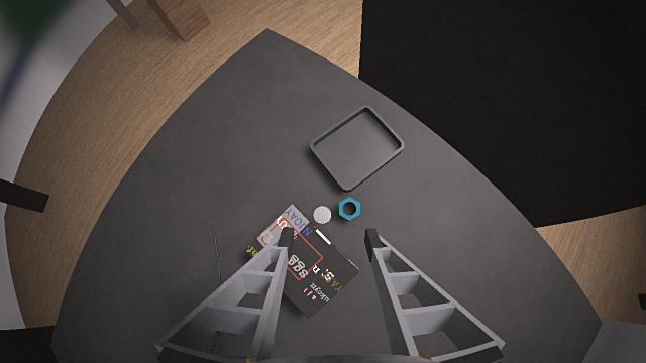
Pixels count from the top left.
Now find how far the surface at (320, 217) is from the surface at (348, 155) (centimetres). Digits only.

8.9

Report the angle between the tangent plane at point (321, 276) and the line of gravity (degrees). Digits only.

90

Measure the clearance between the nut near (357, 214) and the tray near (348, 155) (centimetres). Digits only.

0.8

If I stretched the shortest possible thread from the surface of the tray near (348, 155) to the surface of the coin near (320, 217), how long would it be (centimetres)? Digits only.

2.9

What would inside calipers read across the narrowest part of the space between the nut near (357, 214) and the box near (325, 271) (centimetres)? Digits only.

3.1

